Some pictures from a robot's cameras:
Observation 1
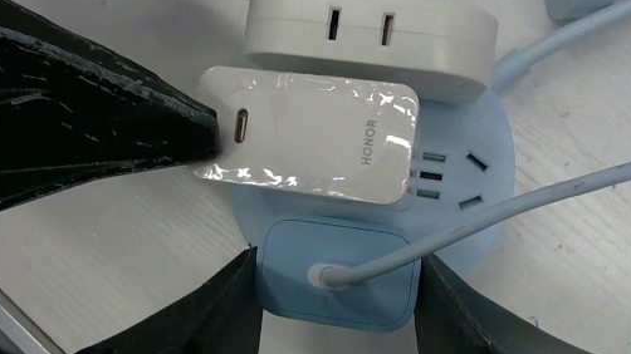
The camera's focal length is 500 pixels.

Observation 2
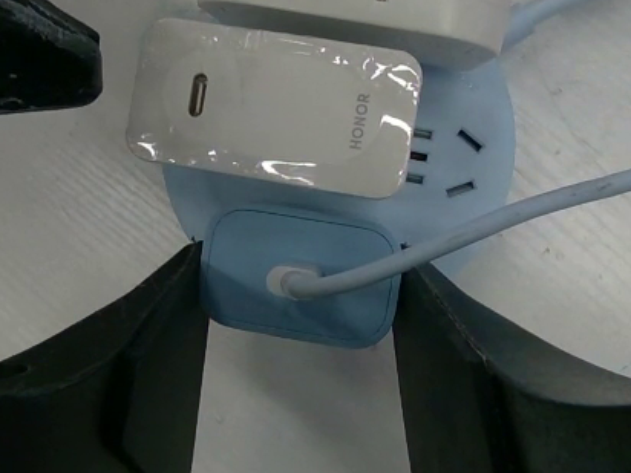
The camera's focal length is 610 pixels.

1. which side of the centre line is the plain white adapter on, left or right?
Right
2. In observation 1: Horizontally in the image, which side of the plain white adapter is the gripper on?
Left
